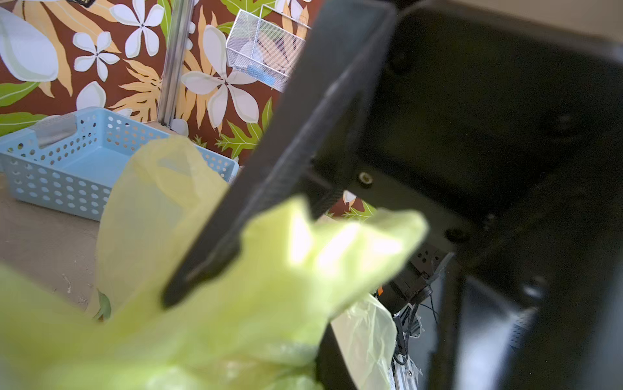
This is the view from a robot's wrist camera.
* **the light-blue basket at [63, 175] left or right of hand:** left
* **the light-blue basket ahead of fingertips along the approach axis (cm):** 22
